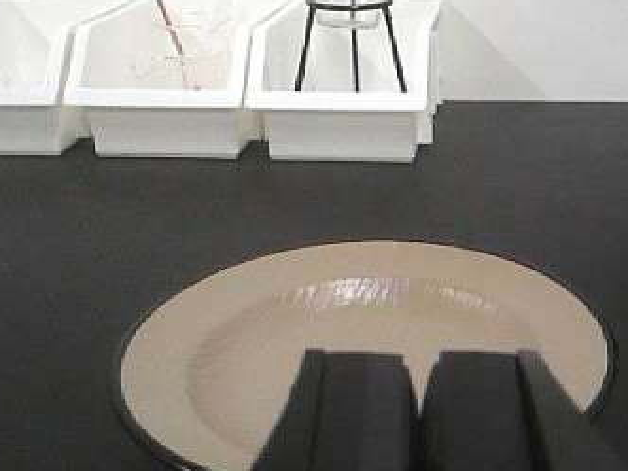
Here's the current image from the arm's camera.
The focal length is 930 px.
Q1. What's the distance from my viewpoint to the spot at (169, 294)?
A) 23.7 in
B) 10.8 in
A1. A

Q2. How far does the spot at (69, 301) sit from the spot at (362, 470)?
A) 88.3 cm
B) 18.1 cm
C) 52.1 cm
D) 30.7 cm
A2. C

